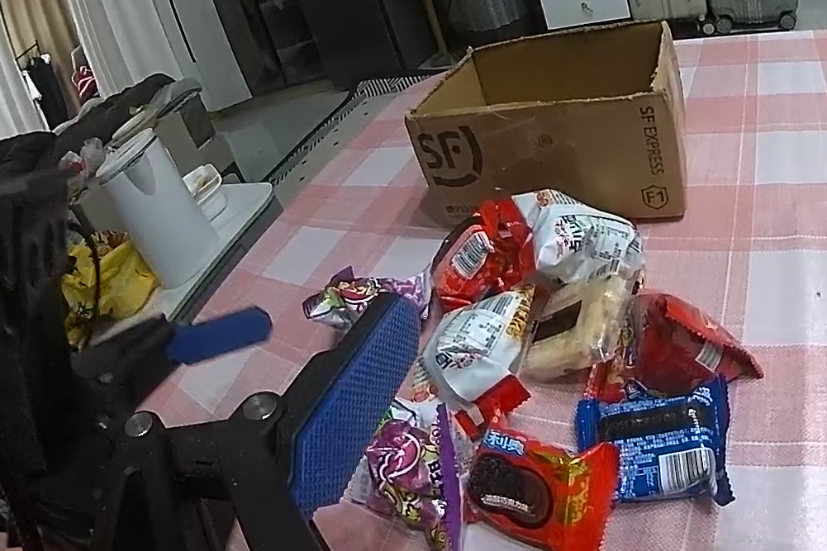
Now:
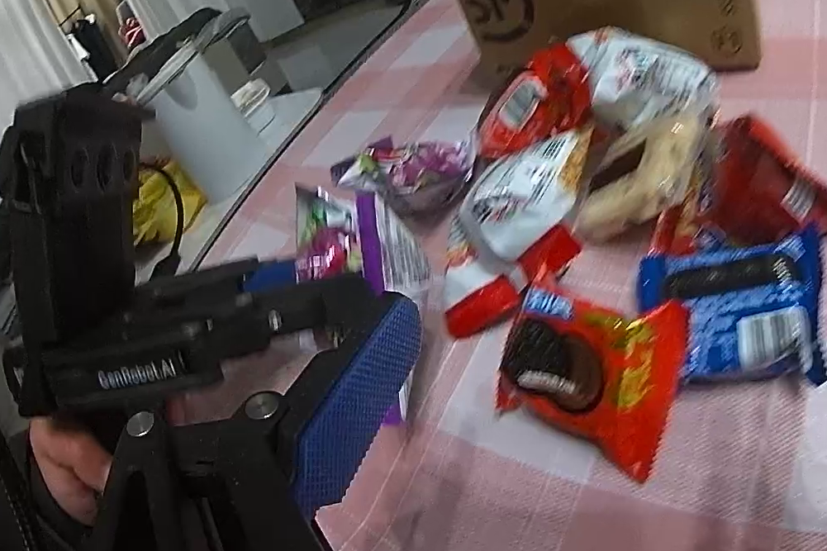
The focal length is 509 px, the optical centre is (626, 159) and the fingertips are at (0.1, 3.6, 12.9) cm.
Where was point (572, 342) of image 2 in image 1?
[525, 473]
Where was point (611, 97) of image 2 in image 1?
[552, 262]
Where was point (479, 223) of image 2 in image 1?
[441, 369]
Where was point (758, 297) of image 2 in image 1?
[674, 438]
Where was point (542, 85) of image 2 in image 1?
[490, 241]
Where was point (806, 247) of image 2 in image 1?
[714, 397]
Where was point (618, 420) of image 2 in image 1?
[565, 532]
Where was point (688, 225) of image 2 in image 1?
[617, 376]
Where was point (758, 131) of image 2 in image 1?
[674, 310]
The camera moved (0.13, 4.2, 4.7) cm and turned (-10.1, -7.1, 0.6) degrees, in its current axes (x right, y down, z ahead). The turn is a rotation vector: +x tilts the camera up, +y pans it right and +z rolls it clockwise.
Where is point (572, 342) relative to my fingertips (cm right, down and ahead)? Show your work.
Match in image 1: (525, 473)
Lens distortion: too large to triangulate
Estimated depth ≈ 18.6 cm
Right of the camera ≈ -2.1 cm
Down from the camera ≈ 7.1 cm
From the fingertips = (right, down, depth) − fingertips = (-2.1, 7.1, 18.6) − (0.1, 3.6, 12.9) = (-2.2, 3.5, 5.7) cm
If I closed now, would that point be between the fingertips? no
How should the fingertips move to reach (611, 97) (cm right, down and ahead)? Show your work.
Match in image 1: (552, 262)
Lens distortion: small
With the camera's turn undone = (552, 262) rotated by (10.1, 7.1, -0.6) degrees = (617, 171)
Parallax in y = 171 − 97 = 74 px
Pixels from centre = 171 − 159 = 12 px
Depth = (focal length × move down − pixels from centre × move ahead) / parallax = (509 × 4.2 − 12 × 4.7) / 74 = (2137.8 − 56.4) / 74 = 2081.4 / 74 = 28.1 cm
Right of the camera = (x − centre x) × depth / focal length = (611 − 626) × 28.1 / 509 = -0.8 cm
Down from the camera = (y − centre y) × depth / focal length = (97 − 159) × 28.1 / 509 = -3.4 cm
From the fingertips = (right, down, depth) − fingertips = (-0.8, -3.4, 28.1) − (0.1, 3.6, 12.9) = (-0.9, -7.0, 15.2) cm
If I closed now, would that point be between the fingertips? no
